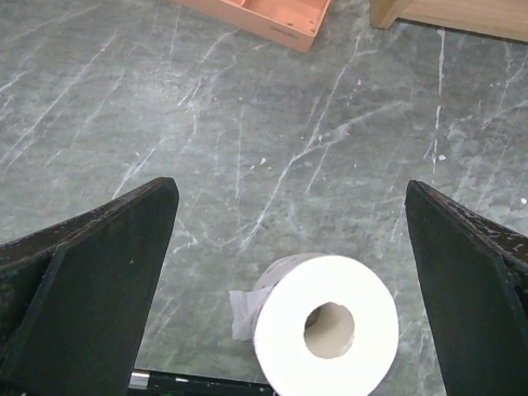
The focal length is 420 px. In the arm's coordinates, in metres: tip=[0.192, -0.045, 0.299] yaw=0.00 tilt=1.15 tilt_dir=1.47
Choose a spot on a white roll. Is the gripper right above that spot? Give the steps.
White roll: at (333, 319)
Where the gripper would land: (245, 233)
Error right in the image ≈ 0.065 m
Error up in the image ≈ -0.071 m
Image right, in the arm's axes = (cos(yaw), sin(yaw)) = (cos(0.00), sin(0.00)) = (1.000, 0.000)
Image up, in the arm's axes = (-sin(yaw), cos(yaw)) = (0.000, 1.000)
Move = error right × image right + error up × image up = 0.065 × (1.000, 0.000) + (-0.071) × (0.000, 1.000) = (0.065, -0.071) m
Goal = tip + move = (0.192, -0.045) + (0.065, -0.071) = (0.257, -0.116) m
Distance to move = √(0.065² + (-0.071)²) = 0.096 m
Lined up (within 0.02 m)? 0.096 ≥ 0.02, so no
